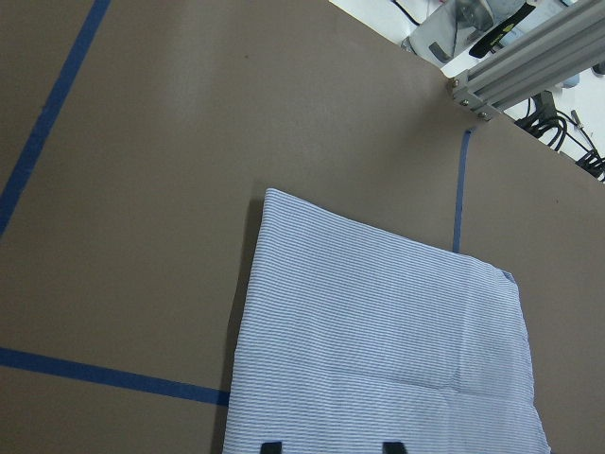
From the viewpoint of this photo, pixel (114, 33) is 34cm away.
Relative to the camera, pixel (295, 143) sits at a depth of 40cm.
The Euclidean distance from pixel (89, 150) to pixel (295, 143) measures 17cm.
Given pixel (568, 259) and pixel (157, 117), the farther one from the lens is pixel (568, 259).
The distance from the camera to pixel (517, 264) is 53cm.
